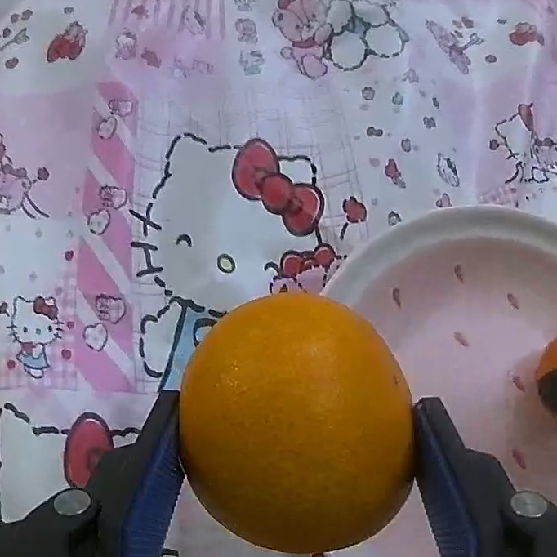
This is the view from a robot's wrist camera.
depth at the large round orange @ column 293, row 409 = 9.4 centimeters.
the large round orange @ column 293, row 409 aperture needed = 4.9 centimeters.
